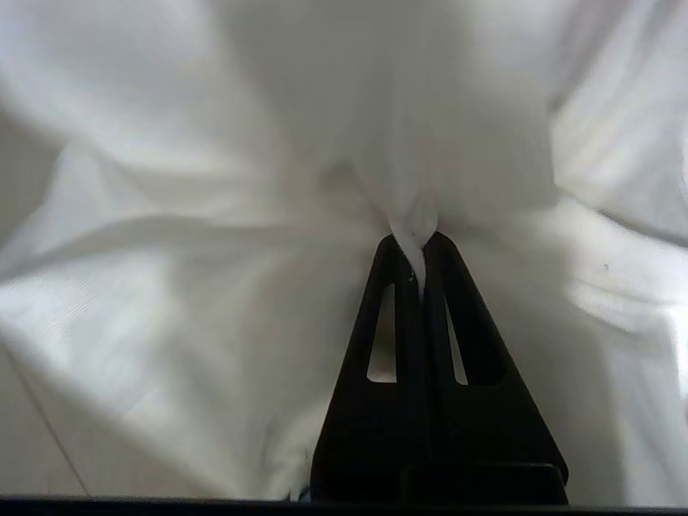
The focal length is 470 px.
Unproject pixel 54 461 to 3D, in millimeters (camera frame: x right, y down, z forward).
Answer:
(-441, 311, 736)

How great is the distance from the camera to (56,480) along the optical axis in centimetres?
74.8

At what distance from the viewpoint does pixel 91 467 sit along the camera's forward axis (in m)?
0.729

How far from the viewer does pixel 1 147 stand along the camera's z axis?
0.606 m

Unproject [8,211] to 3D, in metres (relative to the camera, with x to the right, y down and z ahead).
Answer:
(-0.432, -0.060, 0.631)

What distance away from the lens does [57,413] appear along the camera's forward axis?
0.706 meters

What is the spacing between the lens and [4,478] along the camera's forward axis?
761 mm

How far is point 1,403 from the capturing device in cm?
71.8

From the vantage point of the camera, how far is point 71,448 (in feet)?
2.371

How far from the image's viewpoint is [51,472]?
0.744 m

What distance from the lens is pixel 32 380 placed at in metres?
0.695
